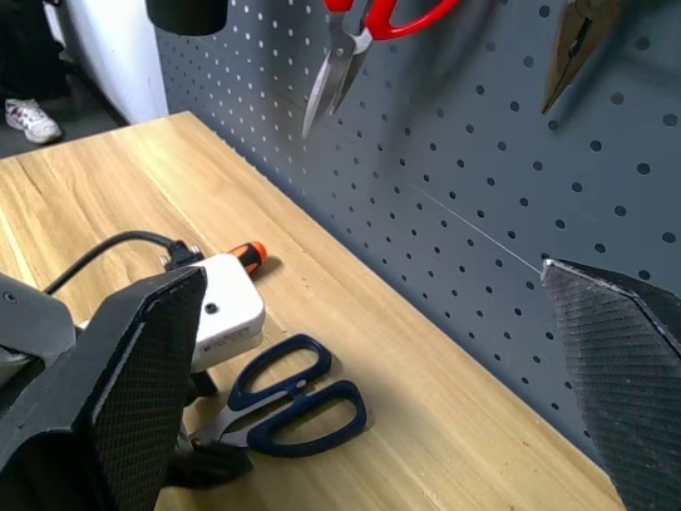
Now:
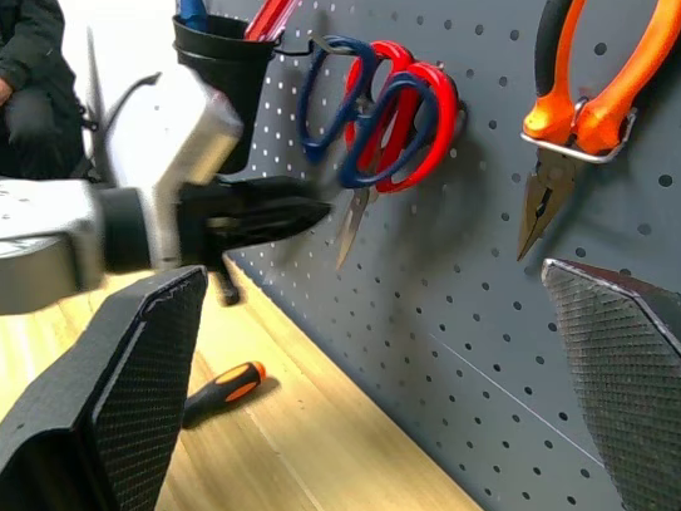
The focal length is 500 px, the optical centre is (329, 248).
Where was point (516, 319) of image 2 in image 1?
[536, 180]
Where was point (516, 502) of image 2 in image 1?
[525, 366]
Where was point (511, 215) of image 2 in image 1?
[535, 59]
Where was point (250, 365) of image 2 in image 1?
[249, 247]
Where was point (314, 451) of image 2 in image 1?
[321, 328]
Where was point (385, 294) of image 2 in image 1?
[389, 164]
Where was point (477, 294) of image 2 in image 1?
[492, 156]
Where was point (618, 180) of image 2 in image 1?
out of view
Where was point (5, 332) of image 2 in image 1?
out of view
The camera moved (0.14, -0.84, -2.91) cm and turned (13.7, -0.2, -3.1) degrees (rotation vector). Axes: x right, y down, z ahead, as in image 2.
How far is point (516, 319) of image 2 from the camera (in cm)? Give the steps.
Match in image 1: (536, 180)
Lens distortion: small
Without the rotation = (536, 180) rotated by (-13.7, 0.2, 3.1) degrees = (538, 311)
Disparity in x = 538 − 516 = 22 px
Pixels from centre = 538 − 329 = 209 px
Depth = (focal length × move right − pixels from centre × move ahead) / disparity = (500 × 0.14 − 209 × (-2.91)) / 22 = (70 − (-608.19)) / 22 = 678.19 / 22 = 30.8 cm
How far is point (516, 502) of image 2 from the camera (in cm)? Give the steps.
Match in image 1: (525, 366)
Lens distortion: small
Without the rotation = (525, 366) rotated by (-13.7, 0.2, 3.1) degrees = (535, 515)
Disparity in x = 535 − 516 = 19 px
Pixels from centre = 535 − 329 = 206 px
Depth = (focal length × move right − pixels from centre × move ahead) / disparity = (500 × 0.14 − 206 × (-2.91)) / 19 = (70 − (-599.46)) / 19 = 669.46 / 19 = 35.2 cm
